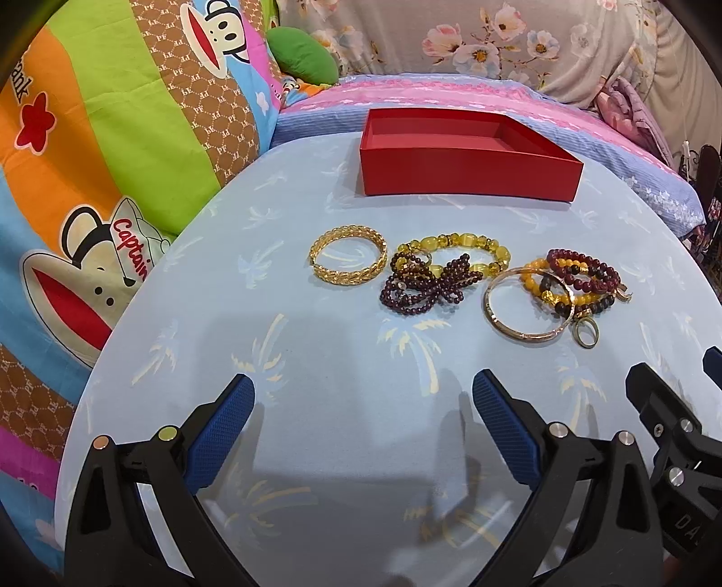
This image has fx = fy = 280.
Measure how far the red box located at x=465, y=174 and point x=167, y=282 are from each other. Use cm. Number only.
29.2
delta depth the red box located at x=465, y=174 vs point x=147, y=380, in cm? Number only.
9.3
Is point x=370, y=188 set back farther from the camera than point x=414, y=141?
Nope
Camera distance of point x=167, y=282, in cm? Number only.
20.6
